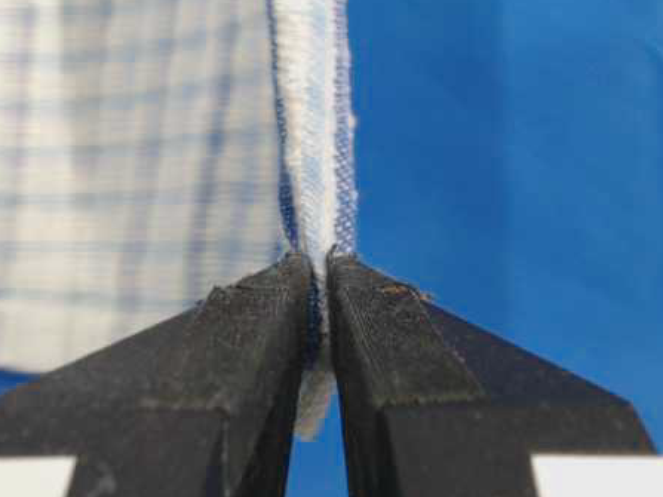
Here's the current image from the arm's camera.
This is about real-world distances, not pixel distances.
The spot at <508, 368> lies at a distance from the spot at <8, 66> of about 18.8 cm.
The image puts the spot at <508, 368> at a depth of 10.1 cm.
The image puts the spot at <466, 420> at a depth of 8.3 cm.
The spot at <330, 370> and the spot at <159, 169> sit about 10.8 cm from each other.
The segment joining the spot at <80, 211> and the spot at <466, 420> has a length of 17.7 cm.
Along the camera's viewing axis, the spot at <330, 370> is 14.9 cm out.
